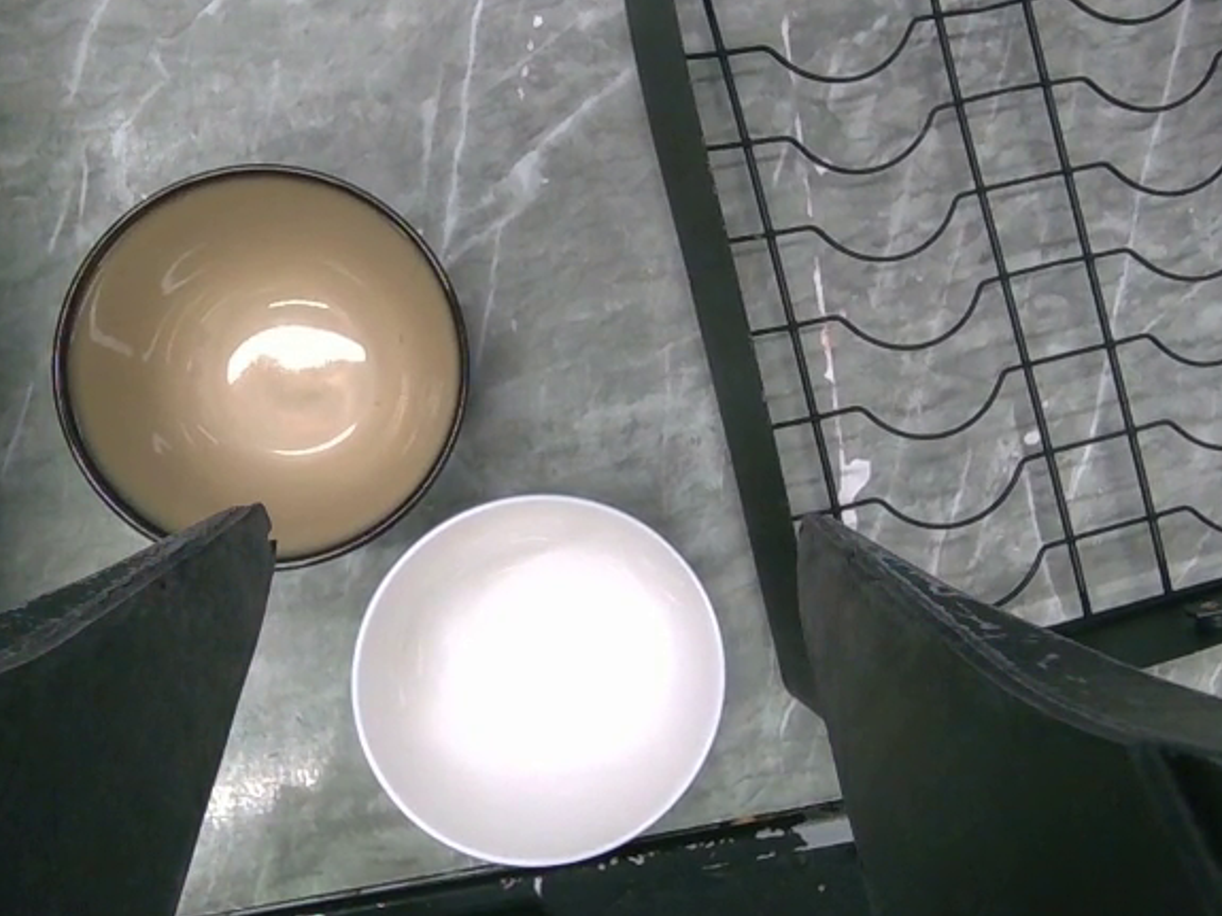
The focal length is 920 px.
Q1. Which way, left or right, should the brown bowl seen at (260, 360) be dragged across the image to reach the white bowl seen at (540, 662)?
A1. Right.

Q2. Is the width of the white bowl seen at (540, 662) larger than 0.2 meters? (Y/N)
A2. N.

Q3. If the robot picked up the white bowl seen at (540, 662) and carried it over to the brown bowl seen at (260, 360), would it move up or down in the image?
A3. Up.

